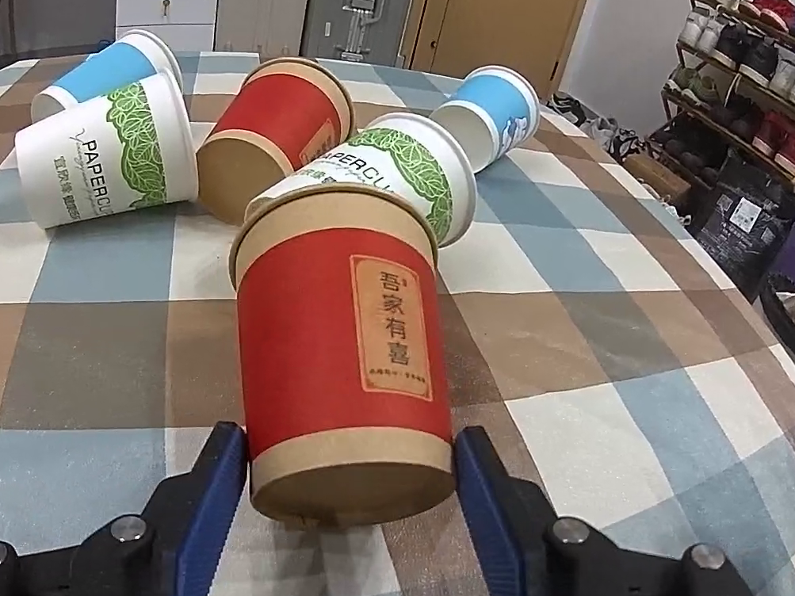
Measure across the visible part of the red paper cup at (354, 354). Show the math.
Physical span: about 5.3 cm
Edge pixels: (240, 364), (443, 347)
Span in the image = sqrt((443 - 240)^2 + (364 - 347)^2) = 204 px
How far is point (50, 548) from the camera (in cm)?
12.1
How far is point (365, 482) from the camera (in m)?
0.108
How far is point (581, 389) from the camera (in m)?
0.218
